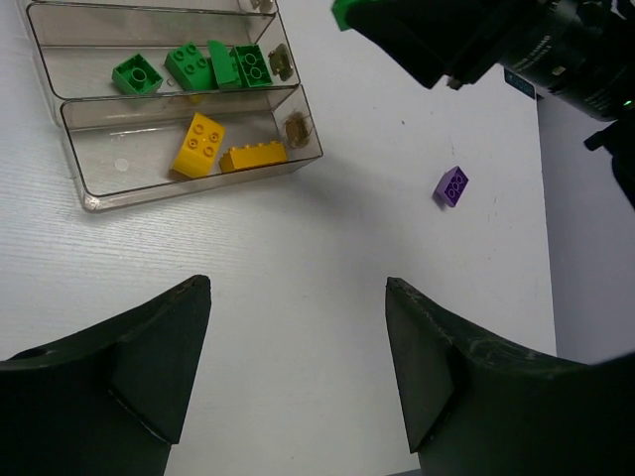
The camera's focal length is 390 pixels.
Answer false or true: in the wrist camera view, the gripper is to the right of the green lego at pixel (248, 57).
True

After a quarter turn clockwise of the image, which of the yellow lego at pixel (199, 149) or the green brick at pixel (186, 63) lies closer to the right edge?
The green brick

